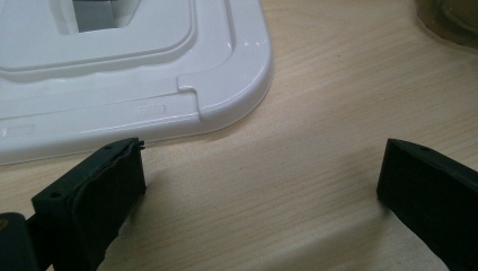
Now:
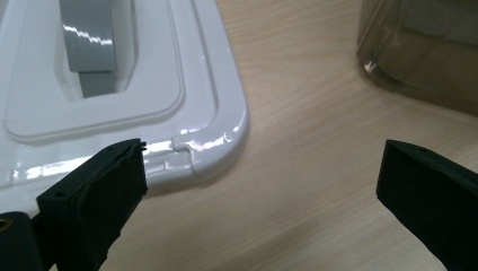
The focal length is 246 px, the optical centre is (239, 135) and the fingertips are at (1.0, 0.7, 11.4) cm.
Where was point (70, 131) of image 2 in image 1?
[60, 65]
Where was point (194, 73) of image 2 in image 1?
[209, 12]
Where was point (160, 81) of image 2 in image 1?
[168, 17]
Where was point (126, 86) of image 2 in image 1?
[129, 21]
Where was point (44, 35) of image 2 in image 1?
out of view
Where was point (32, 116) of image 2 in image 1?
[19, 48]
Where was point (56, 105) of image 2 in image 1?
[48, 38]
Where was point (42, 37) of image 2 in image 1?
out of view
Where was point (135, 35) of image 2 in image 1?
out of view
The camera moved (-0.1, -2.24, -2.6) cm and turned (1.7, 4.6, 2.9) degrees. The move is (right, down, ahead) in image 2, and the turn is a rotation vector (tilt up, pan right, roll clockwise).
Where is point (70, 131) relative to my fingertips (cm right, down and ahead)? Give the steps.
Match in image 1: (60, 65)
Lens distortion: small
Corrected for the turn = (60, 65) rotated by (-1.7, -4.6, -2.9) degrees = (26, 79)
Disparity in y = 79 - 131 = -52 px
Pixels from centre = 79 - 135 = -56 px
Depth = (focal length · move down - pixels from centre · move ahead) / disparity = (246 · (-2.24) - (-56) · (-2.6)) / (-52) = (-551.04 - 145.6) / (-52) = -696.64 / (-52) = 13.4 cm
Right of the camera = (x - centre x) · depth / focal length = (70 - 239) · 13.4 / 246 = -9.2 cm
Down from the camera = (y - centre y) · depth / focal length = (131 - 135) · 13.4 / 246 = -0.2 cm
Offset = (right, down, depth) - fingertips = (-9.2, -0.2, 13.4) - (1.0, 0.7, 11.4) = (-10.2, -0.9, 2.0) cm
If I closed now, would that point be between the fingertips? no
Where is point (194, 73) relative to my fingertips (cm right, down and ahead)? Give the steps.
Match in image 1: (209, 12)
Lens distortion: small
Corrected for the turn = (209, 12) rotated by (-1.7, -4.6, -2.9) degrees = (183, 22)
Disparity in y = 22 - 73 = -51 px
Pixels from centre = 22 - 135 = -113 px
Depth = (focal length · move down - pixels from centre · move ahead) / disparity = (246 · (-2.24) - (-113) · (-2.6)) / (-51) = (-551.04 - 293.8) / (-51) = -844.84 / (-51) = 16.6 cm
Right of the camera = (x - centre x) · depth / focal length = (194 - 239) · 16.6 / 246 = -3.0 cm
Down from the camera = (y - centre y) · depth / focal length = (73 - 135) · 16.6 / 246 = -4.2 cm
Offset = (right, down, depth) - fingertips = (-3.0, -4.2, 16.6) - (1.0, 0.7, 11.4) = (-4.0, -4.9, 5.2) cm
If I closed now, would that point be between the fingertips? no
